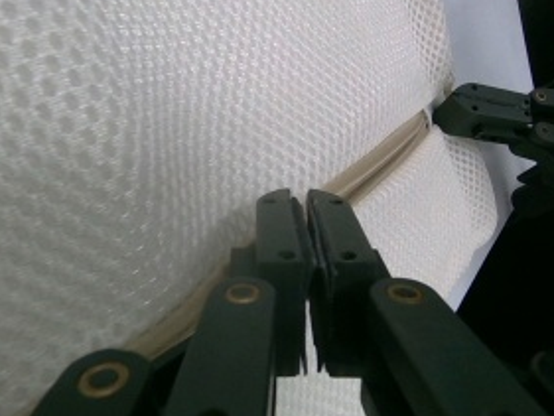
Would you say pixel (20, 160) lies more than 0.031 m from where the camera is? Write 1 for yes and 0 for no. 1
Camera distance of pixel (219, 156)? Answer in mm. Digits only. 116
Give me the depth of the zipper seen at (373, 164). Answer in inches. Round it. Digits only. 7
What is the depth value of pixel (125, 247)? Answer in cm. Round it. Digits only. 9
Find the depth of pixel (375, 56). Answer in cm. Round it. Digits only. 18
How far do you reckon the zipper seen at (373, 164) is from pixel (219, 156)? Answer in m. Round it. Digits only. 0.08
